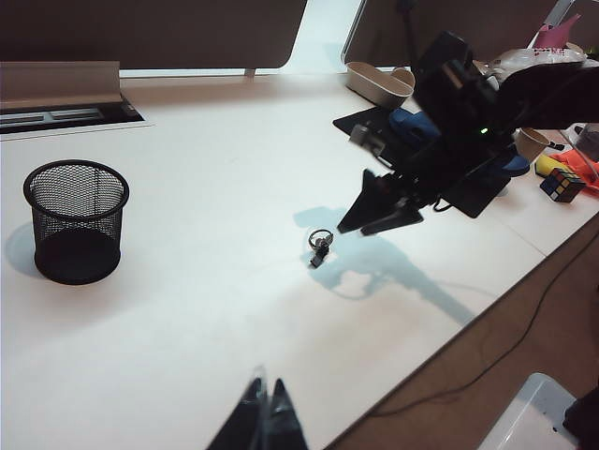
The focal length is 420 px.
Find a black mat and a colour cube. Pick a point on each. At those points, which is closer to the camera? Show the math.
Black mat: pixel (467, 191), depth ≈ 88.7 cm
Colour cube: pixel (562, 182), depth ≈ 100.1 cm
Compare the depths: 88.7 < 100.1
Answer: black mat
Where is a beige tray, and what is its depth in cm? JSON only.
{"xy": [380, 82], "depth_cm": 115.5}
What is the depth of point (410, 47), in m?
1.240
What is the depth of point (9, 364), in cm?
36.7
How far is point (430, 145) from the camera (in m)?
0.494
